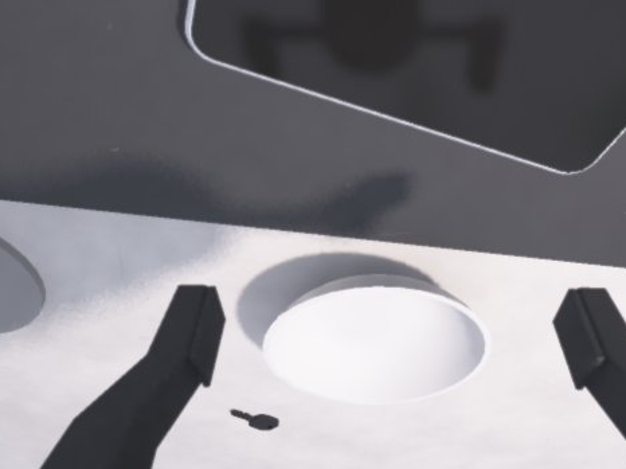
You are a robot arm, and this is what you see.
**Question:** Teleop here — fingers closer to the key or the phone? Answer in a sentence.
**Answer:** Among the key and the phone, the end effector's fingertips are closer to the phone.

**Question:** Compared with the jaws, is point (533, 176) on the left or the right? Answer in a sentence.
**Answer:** For alignment with point (533, 176), the direction of travel is right.

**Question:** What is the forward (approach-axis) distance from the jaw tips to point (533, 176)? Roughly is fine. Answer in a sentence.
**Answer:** The axial distance from the jaws to point (533, 176) is 7 centimetres.

